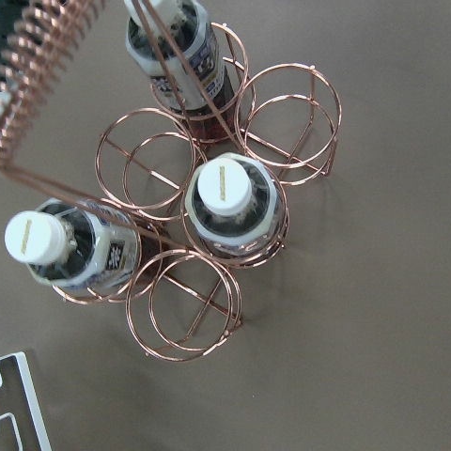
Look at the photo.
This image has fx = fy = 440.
Input: The white cap near x=223, y=182 — how wide is it in reality?
[a] 3.0 cm
[b] 0.7 cm
[c] 1.9 cm
[d] 1.2 cm
Output: [a]
Input: How much distance separates the camera from the white cap near x=223, y=182?
[a] 12.1 cm
[b] 25.2 cm
Output: [b]
